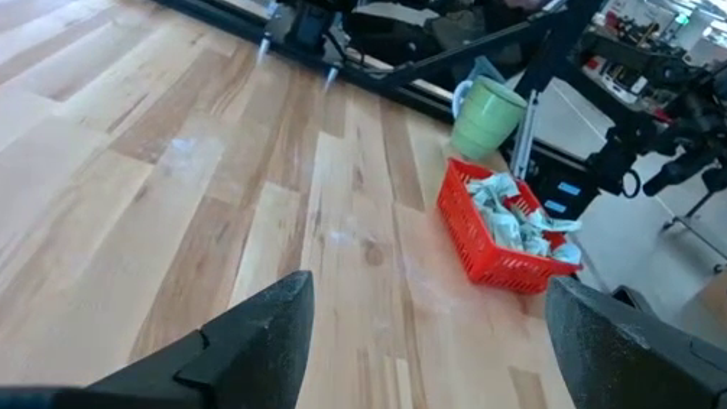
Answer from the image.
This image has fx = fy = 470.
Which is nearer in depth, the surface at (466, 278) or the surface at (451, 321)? the surface at (451, 321)
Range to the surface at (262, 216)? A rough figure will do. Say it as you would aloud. forty centimetres
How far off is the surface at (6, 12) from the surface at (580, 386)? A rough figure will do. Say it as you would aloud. sixty-one centimetres
